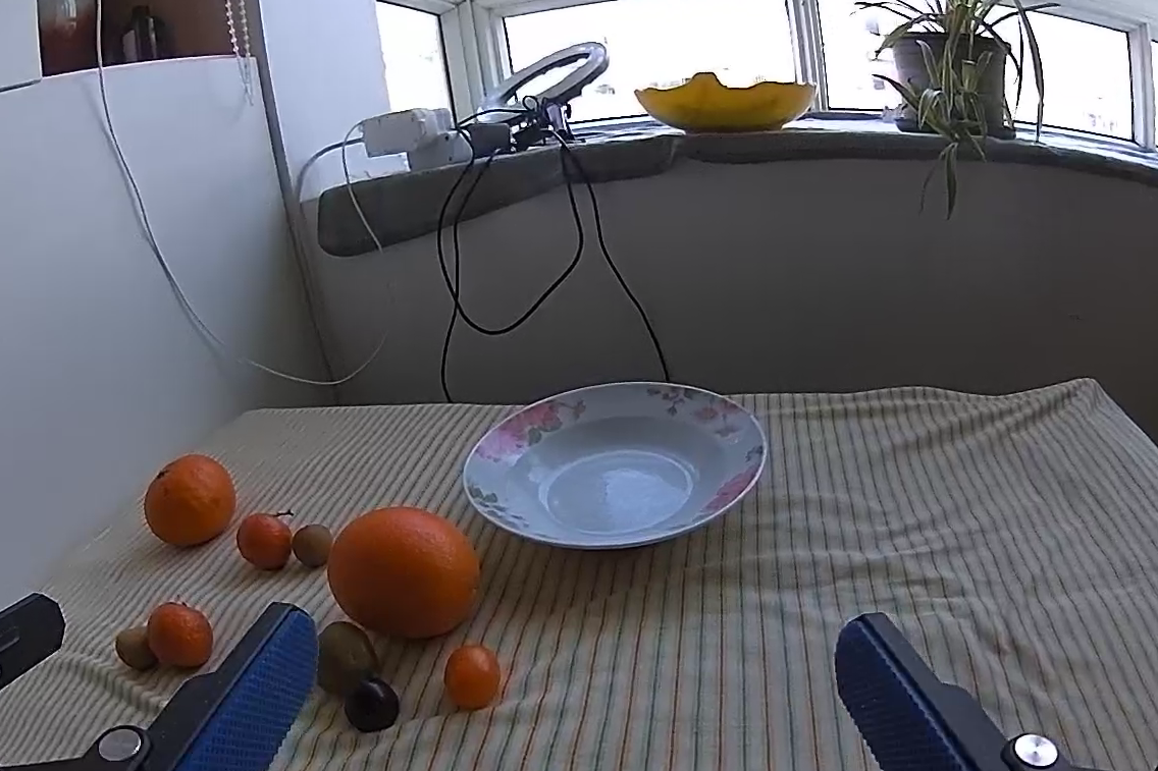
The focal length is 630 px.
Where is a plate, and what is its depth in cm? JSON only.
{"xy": [632, 460], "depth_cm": 40.6}
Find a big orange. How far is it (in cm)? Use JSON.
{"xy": [406, 571], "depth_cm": 26.9}
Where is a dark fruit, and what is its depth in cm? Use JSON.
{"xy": [372, 705], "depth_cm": 24.0}
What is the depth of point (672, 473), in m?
0.386
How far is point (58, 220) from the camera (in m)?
0.377
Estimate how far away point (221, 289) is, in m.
0.589
